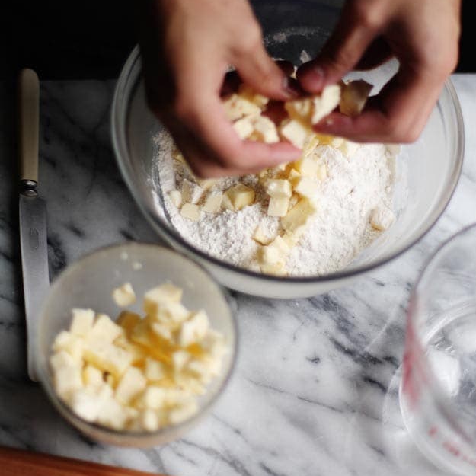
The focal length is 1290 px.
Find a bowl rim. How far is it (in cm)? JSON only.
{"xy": [196, 253], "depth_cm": 84.0}
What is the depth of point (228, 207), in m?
0.921
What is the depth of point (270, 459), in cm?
88.6
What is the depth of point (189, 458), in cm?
88.2
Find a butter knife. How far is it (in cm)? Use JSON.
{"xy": [30, 210], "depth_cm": 93.6}
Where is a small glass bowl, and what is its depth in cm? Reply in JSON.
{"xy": [99, 298], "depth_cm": 88.5}
